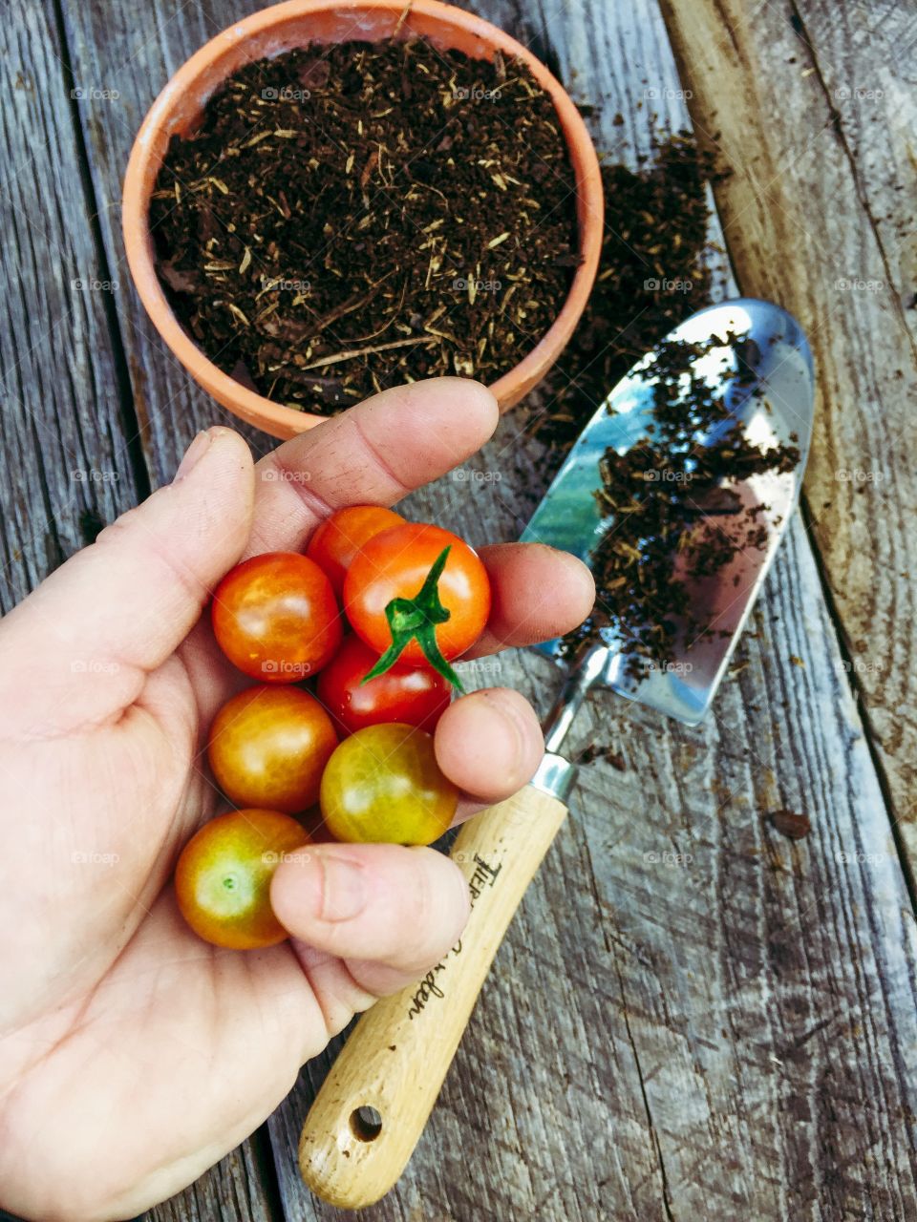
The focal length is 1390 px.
I'm curious how wide the cherry tomato seen at (406, 579) is. I need it in cm. Digits only.
Answer:
3.0
The wooden trowel handle is bigger or the green tomato stem is bigger?
Answer:
wooden trowel handle
For this image, determine the depth of the wooden trowel handle. I need it in cm. Digits only.
Answer:
33.5
